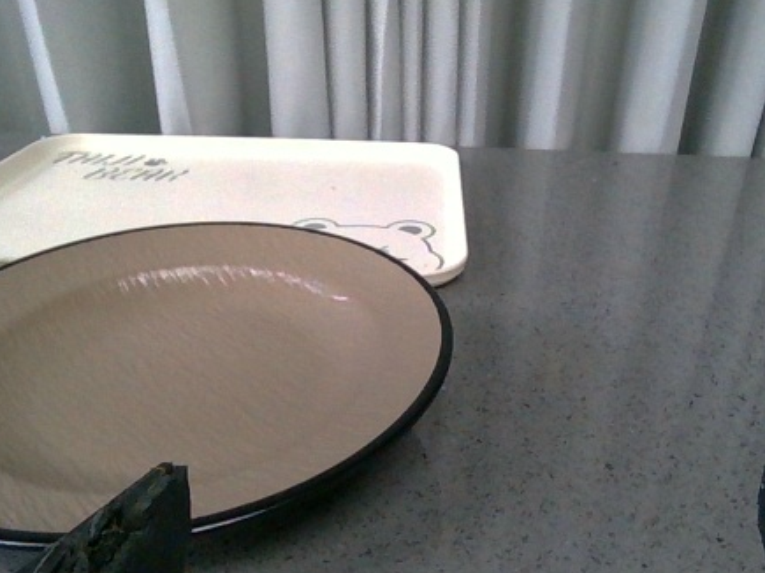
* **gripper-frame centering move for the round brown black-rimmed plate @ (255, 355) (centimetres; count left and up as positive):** [8, -10]
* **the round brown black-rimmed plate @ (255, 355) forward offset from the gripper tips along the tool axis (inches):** 8
